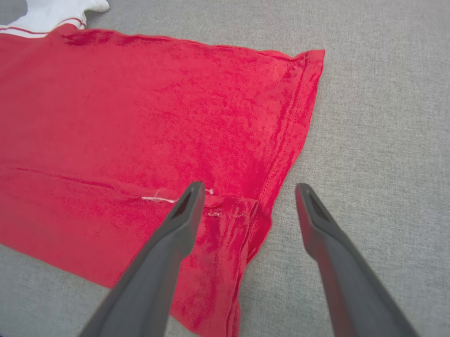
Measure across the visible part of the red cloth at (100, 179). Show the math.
Real size ≈ 23.9 cm
Edges: (69, 271), (150, 36)
Size in pixels = √((150 − 69)² + (271 − 36)²) = 249 px
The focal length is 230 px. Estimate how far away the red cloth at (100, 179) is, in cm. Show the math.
Distance from the camera = focal length × real size / size in pixels = 230 × 23.9 / 249 = 22.1 cm
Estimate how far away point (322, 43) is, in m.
0.23
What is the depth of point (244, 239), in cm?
15.9
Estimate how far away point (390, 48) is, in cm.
21.6
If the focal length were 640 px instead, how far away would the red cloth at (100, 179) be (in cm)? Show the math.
Distance from the camera = focal length × real size / size in pixels = 640 × 23.9 / 249 = 61.4 cm
